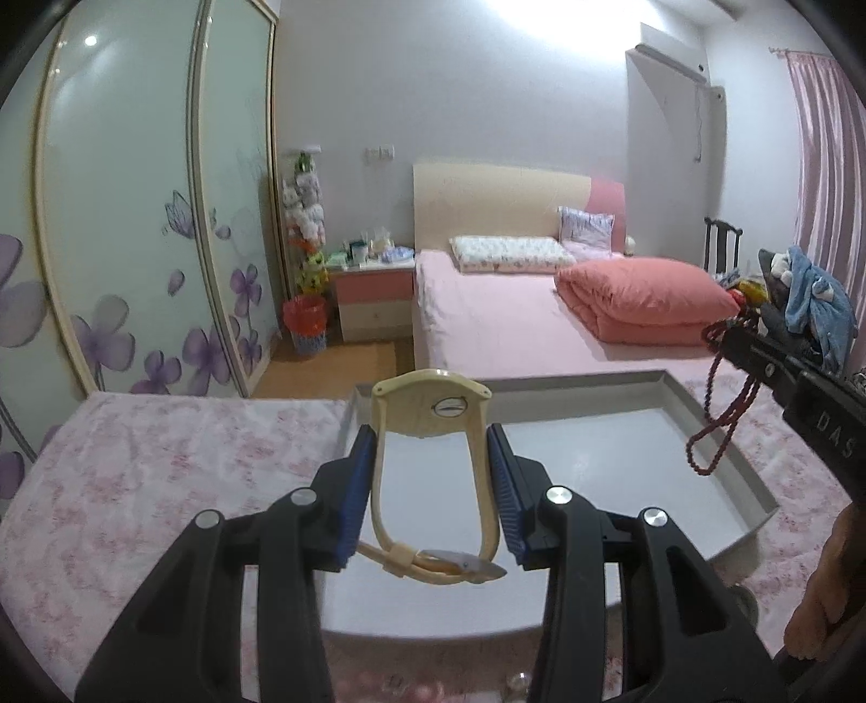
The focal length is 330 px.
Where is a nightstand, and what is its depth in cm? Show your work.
Location: (374, 293)
Edges: (371, 261), (375, 339)
Size in the image = √((375 - 371)² + (339 - 261)²) = 78 px
Physical size ≈ 45.1 cm
Depth = focal length · physical size / size in the image = 330 · 45.1 / 78 = 190.8 cm
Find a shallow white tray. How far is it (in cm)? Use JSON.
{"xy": [609, 435], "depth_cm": 26.3}
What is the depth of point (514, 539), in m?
0.071
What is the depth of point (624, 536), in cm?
6.1
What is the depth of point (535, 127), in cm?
167.7
